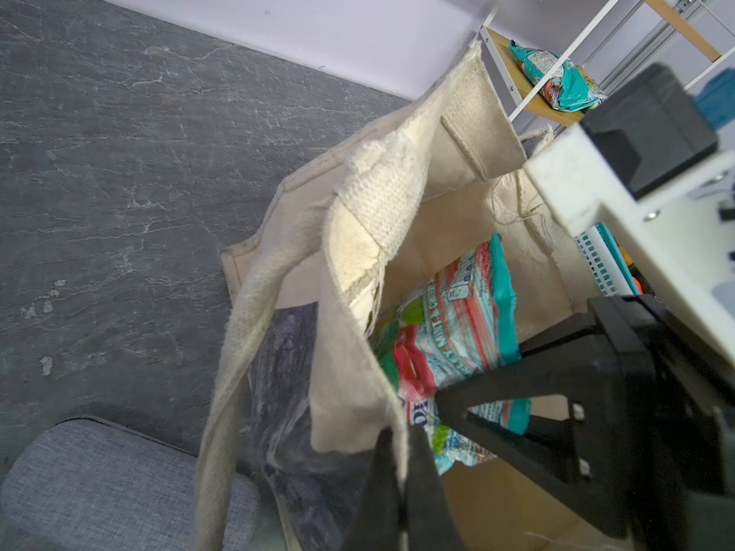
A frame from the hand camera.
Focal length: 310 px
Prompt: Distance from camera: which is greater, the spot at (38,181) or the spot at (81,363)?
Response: The spot at (38,181).

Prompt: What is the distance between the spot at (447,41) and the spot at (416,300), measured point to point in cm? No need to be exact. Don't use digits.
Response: Sixty-three centimetres.

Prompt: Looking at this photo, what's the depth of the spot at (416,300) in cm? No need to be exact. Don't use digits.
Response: Eighteen centimetres.

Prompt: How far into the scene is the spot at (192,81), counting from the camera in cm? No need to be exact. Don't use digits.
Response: Forty-six centimetres.

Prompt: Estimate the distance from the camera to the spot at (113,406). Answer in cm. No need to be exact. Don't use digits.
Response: Twenty-seven centimetres.

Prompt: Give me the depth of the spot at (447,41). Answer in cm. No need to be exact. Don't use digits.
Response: Sixty centimetres.

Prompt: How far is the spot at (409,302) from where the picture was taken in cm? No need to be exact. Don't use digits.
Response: Eighteen centimetres.

